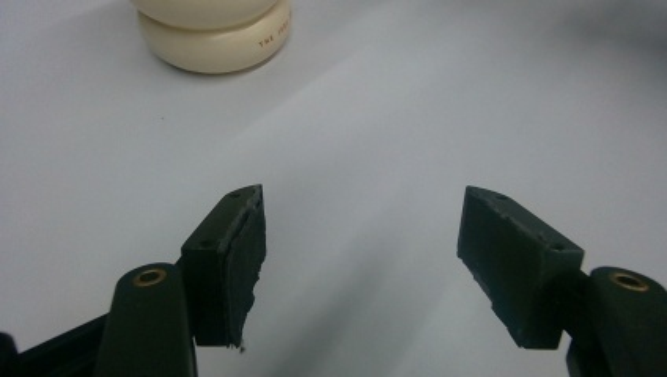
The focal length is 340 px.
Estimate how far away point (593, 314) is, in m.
0.06
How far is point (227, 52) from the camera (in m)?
0.21
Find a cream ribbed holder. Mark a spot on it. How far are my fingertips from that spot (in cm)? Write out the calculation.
Where the fingertips would meet: pixel (362, 211), depth ≈ 11.4 cm
Cream ribbed holder: pixel (210, 35), depth ≈ 20.6 cm
Ahead = object depth − fingertip depth = 20.6 − 11.4 = 9.2 cm
Right of the fingertips ≈ -8.4 cm
Down from the fingertips ≈ -10.1 cm
Straight-line distance = √(ahead² + right² + down²) = √(9.2² + (-8.4)² + (-10.1)²) = 16.0 cm
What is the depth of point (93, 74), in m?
0.23
